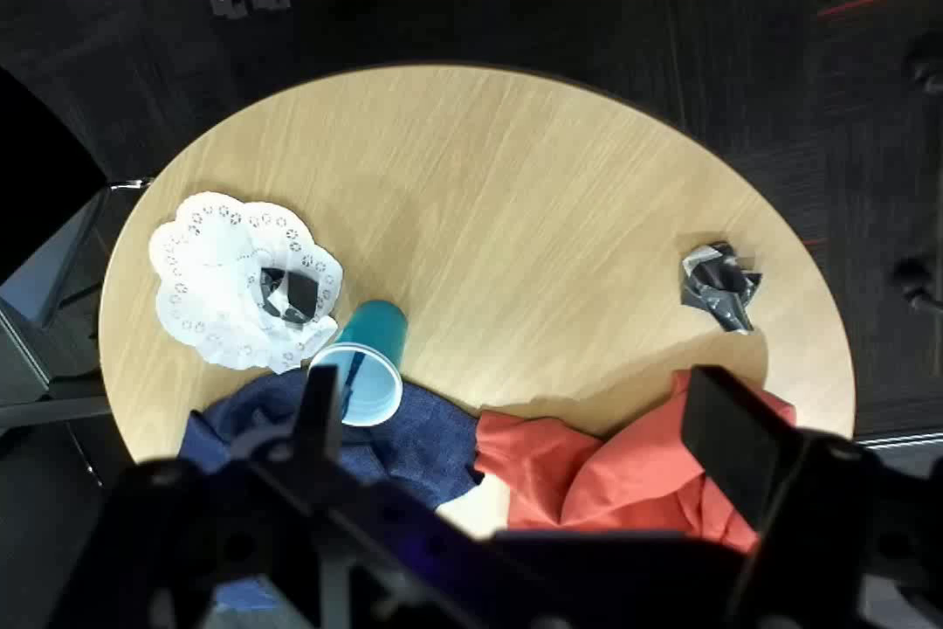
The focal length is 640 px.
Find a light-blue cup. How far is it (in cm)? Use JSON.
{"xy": [367, 350], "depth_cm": 61.9}
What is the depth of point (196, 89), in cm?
142.7
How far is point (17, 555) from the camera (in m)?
1.210
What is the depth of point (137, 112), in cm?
147.5
